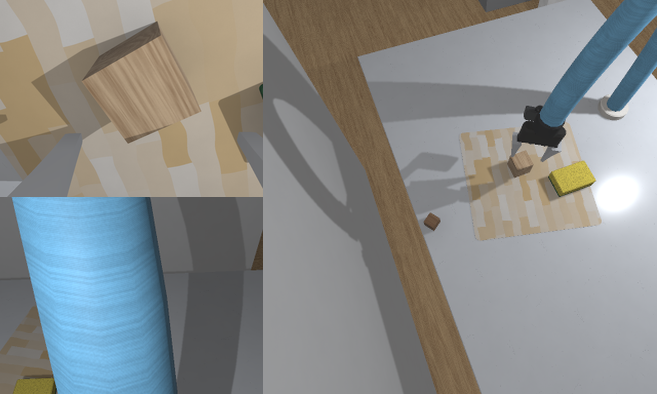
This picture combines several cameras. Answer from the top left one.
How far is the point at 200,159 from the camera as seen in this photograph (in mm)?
203

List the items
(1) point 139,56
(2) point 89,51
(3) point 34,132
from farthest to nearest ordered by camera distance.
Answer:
(3) point 34,132 > (2) point 89,51 > (1) point 139,56

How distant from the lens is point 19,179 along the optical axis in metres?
0.234

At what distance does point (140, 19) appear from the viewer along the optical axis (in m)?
0.151

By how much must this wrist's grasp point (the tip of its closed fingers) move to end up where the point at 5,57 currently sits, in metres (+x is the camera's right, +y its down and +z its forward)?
(-0.111, -0.050, 0.067)

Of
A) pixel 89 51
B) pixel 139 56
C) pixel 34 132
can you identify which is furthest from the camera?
pixel 34 132

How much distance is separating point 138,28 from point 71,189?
182 mm

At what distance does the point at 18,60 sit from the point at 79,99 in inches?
2.20

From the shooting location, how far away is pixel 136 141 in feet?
0.653

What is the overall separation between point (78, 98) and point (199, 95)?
3.89 inches

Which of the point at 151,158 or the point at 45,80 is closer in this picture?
the point at 45,80

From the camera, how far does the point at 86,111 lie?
0.188 meters

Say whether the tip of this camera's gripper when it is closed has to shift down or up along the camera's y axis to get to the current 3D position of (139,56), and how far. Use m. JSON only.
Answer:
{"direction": "up", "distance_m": 0.040}

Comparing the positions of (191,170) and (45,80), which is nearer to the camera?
(45,80)

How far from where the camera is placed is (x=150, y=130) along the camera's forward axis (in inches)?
5.23

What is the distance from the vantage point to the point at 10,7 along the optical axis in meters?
0.153

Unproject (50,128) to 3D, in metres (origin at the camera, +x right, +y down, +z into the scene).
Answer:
(-0.074, 0.027, 0.199)

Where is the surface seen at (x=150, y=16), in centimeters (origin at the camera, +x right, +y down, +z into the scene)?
(1.3, -5.6, 14.9)

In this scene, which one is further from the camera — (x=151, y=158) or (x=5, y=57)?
(x=151, y=158)

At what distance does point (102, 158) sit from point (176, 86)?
0.125 m

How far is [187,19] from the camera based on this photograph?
14.8 centimetres

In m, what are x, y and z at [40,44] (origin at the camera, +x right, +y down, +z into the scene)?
(-0.068, -0.041, 0.163)

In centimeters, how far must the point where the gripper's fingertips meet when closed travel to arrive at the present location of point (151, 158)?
11.0

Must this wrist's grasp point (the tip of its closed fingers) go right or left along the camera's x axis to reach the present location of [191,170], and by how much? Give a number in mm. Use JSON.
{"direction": "right", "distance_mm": 44}

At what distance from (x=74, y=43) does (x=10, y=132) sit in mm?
110

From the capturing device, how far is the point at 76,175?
0.224 meters

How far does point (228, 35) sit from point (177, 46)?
0.035m
